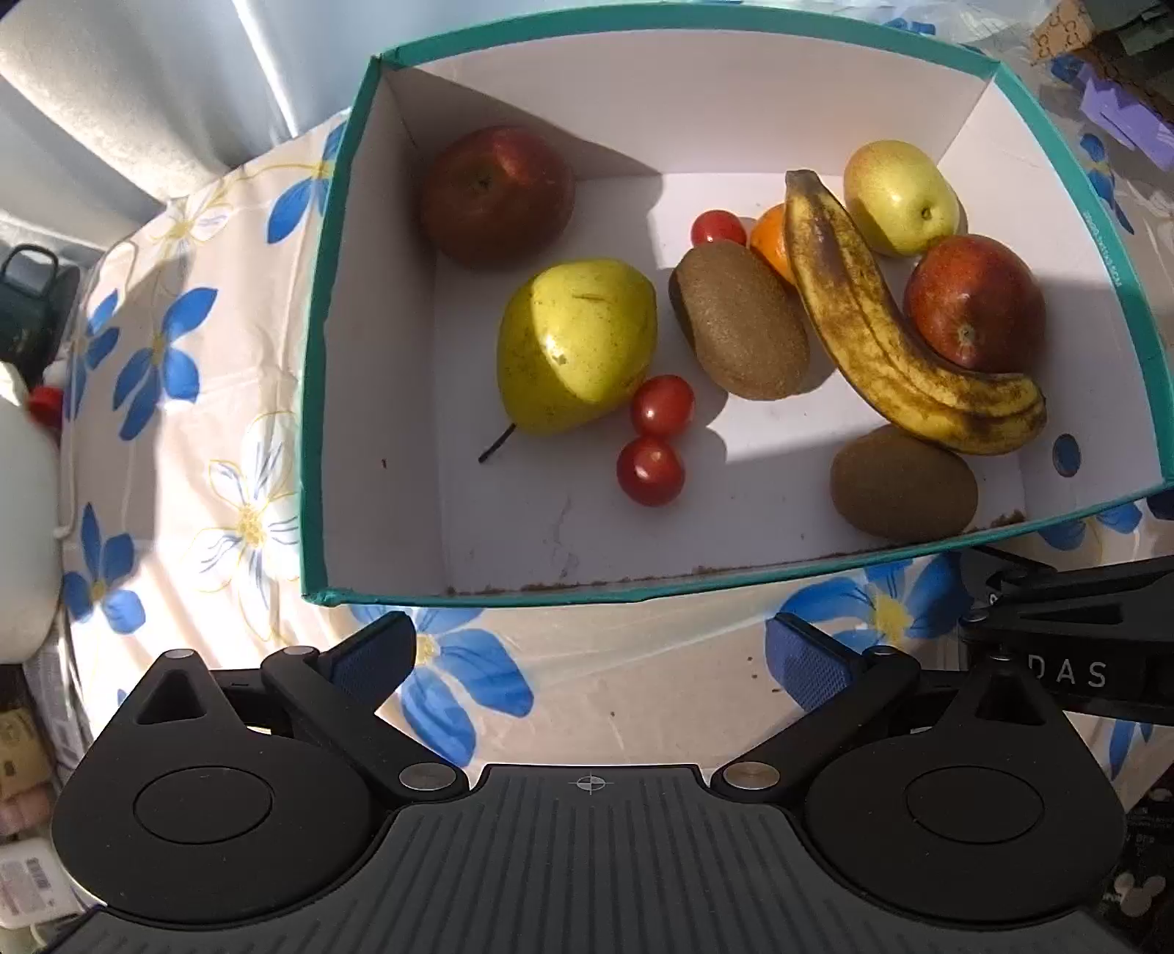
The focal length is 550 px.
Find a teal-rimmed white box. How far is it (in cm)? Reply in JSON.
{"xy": [323, 368], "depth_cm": 13.6}
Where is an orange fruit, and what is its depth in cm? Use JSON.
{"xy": [770, 235], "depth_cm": 20.9}
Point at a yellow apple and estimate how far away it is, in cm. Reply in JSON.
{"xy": [898, 194], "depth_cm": 18.9}
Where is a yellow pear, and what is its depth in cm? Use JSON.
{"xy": [575, 340], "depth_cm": 17.9}
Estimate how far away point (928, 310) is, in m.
0.189
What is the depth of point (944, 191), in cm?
18.6
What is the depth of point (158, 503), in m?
0.243
